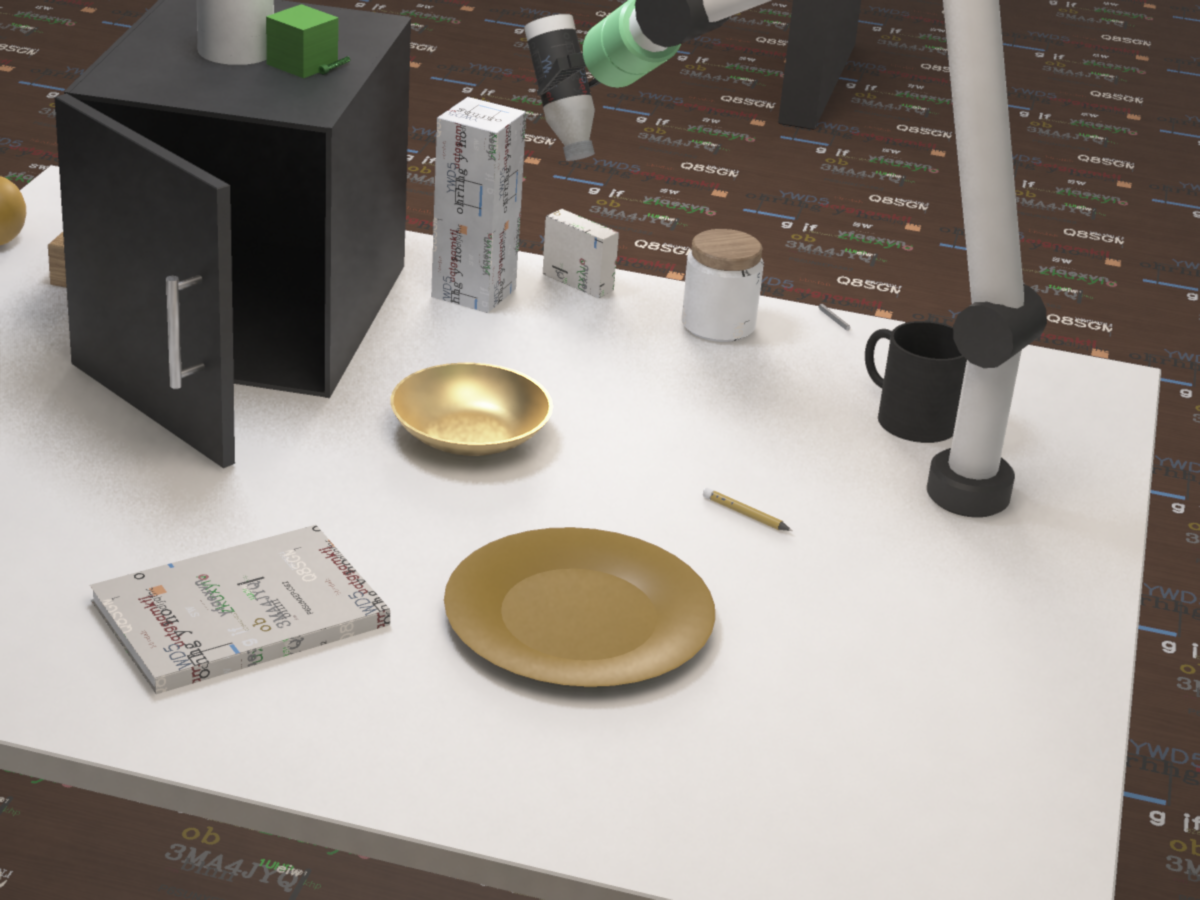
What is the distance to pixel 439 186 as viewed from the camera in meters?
2.318

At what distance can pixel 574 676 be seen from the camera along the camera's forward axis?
1.804m

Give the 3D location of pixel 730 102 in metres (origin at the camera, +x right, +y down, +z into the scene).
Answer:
(0.292, -0.778, 4.862)

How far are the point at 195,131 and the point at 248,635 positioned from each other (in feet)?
2.611

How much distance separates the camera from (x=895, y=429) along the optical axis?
2201mm

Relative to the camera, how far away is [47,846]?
2.661 metres

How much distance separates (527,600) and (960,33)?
62.4cm

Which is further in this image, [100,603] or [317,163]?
[317,163]

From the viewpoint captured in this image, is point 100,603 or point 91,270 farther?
point 91,270

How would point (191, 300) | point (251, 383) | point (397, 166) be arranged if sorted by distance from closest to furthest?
point (191, 300)
point (251, 383)
point (397, 166)

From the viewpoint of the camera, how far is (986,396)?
2030 mm

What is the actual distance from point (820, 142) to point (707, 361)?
8.161 feet

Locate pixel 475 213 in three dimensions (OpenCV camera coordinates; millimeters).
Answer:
(-133, -252, 2314)

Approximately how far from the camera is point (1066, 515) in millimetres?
2098

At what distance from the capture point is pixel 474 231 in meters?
2.325

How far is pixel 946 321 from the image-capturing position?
158.50 inches

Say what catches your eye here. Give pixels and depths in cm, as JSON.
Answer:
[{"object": "book", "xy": [237, 607], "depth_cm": 184.7}, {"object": "bottle", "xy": [568, 94], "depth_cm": 220.5}]

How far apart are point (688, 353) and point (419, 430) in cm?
34.3
